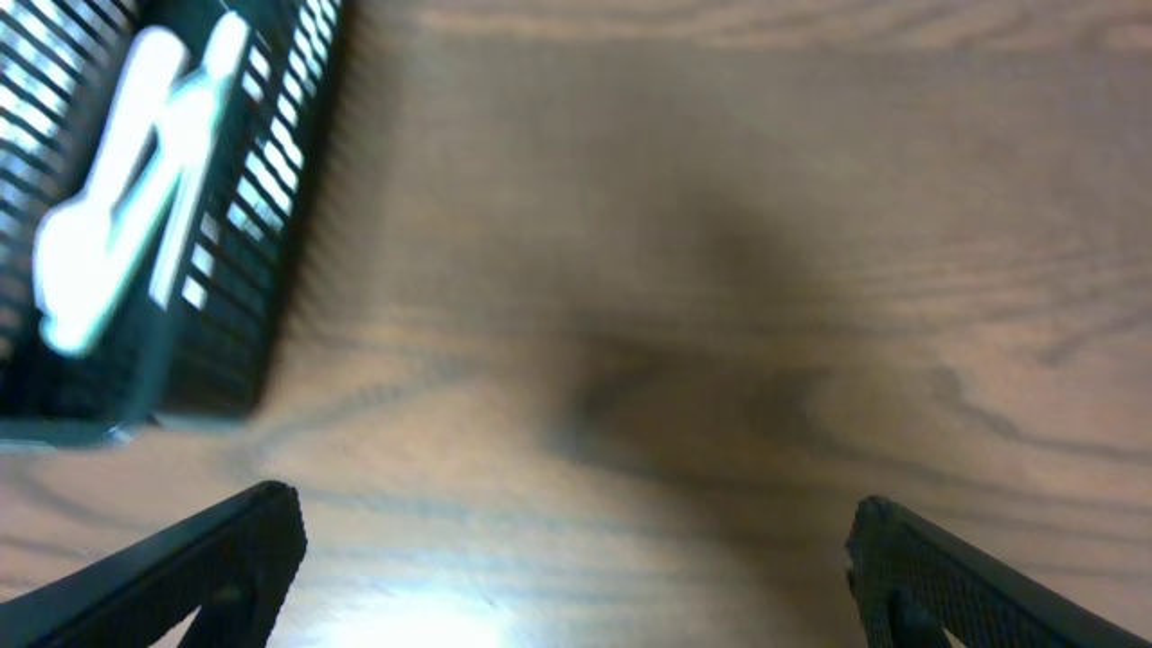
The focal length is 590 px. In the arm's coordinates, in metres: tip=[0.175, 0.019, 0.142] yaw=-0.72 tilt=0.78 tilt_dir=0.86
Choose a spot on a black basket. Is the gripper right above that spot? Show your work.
Black basket: pixel (173, 366)
Spot straight below the gripper: (575, 534)
Offset right in the picture: about -0.137 m
Offset up in the picture: about 0.053 m
Picture right, in the arm's axes = (cos(yaw), sin(yaw)) = (cos(-0.72), sin(-0.72)) = (0.752, -0.659)
Picture up, in the arm's axes = (-sin(yaw), cos(yaw)) = (0.659, 0.752)
Move = offset right * picture right + offset up * picture up = -0.137 * (0.752, -0.659) + 0.053 * (0.659, 0.752) = (-0.068, 0.130) m
Goal = tip + move = (0.175, 0.019) + (-0.068, 0.130) = (0.107, 0.149) m
Length of the move = sqrt((-0.068)^2 + 0.130^2) = 0.147 m
Lined up (within 0.02 m)? 0.147 >= 0.02, so no
